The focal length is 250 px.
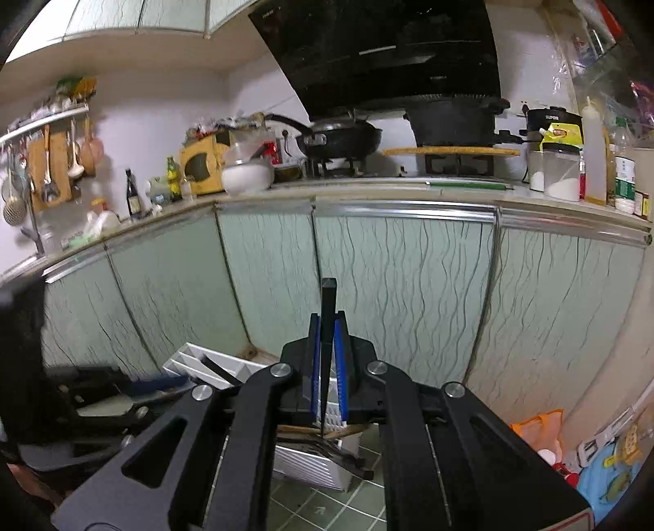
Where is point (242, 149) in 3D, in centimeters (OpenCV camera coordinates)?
(-27.8, -37.8, 76.1)

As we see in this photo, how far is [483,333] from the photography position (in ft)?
1.589

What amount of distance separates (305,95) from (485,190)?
0.940 m

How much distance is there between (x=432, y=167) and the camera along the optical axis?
728 mm

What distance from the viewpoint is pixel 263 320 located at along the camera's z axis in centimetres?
97.4

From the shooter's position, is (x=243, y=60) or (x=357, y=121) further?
(x=243, y=60)

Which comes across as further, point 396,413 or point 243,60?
point 243,60

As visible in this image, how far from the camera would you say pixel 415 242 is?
52.7 centimetres

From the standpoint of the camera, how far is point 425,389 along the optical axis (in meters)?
0.072

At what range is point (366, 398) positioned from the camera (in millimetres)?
71

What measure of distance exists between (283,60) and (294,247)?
2.822ft

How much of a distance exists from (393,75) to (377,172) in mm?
454

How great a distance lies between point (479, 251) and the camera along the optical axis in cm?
44.9

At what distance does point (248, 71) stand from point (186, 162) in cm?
73.0

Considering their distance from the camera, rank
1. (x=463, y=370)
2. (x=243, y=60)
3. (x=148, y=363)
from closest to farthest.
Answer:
(x=463, y=370) < (x=148, y=363) < (x=243, y=60)

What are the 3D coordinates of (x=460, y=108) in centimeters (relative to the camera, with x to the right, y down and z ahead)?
(37.6, -42.2, 52.7)

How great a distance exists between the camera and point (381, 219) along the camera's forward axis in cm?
55.4

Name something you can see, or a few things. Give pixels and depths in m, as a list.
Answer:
- holder [311,462]: 0.186 m
- black chopstick [327,347]: 0.115 m
